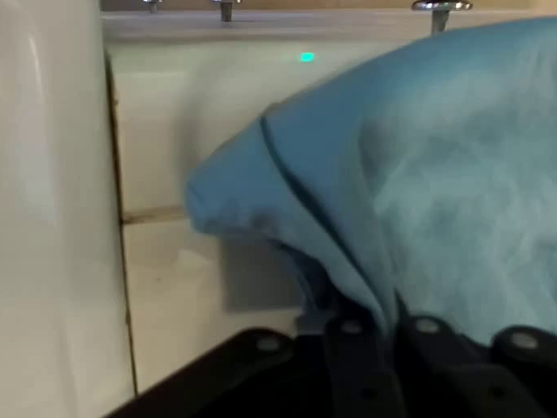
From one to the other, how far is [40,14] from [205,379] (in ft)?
0.28

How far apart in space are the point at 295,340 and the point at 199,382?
0.03 metres

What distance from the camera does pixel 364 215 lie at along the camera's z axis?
0.468 ft

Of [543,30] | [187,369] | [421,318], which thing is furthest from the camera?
[543,30]

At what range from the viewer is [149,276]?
0.16 m

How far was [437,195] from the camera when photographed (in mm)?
168

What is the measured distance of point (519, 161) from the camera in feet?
0.58

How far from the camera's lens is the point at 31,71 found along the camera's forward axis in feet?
0.43

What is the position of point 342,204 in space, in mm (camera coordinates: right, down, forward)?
(15, -1, 140)

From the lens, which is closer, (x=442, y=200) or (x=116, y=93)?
(x=116, y=93)

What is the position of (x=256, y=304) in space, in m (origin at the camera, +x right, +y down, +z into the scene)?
(-0.006, 0.027, 0.169)

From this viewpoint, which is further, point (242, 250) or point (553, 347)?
point (242, 250)

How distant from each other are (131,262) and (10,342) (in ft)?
0.12

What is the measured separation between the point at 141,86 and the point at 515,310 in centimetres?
12.9

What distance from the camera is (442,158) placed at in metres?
0.16

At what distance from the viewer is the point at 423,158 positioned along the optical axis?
0.523 ft

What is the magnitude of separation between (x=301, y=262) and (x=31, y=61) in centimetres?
7.8

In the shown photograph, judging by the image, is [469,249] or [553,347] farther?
[469,249]

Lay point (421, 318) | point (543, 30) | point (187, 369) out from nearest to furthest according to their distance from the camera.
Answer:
point (187, 369) < point (421, 318) < point (543, 30)

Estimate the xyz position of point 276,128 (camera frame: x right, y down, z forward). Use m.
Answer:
(-0.001, -0.018, 0.136)

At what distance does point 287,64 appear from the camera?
14.7 centimetres

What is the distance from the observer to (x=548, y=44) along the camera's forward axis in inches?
6.38

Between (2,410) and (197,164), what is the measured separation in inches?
3.36
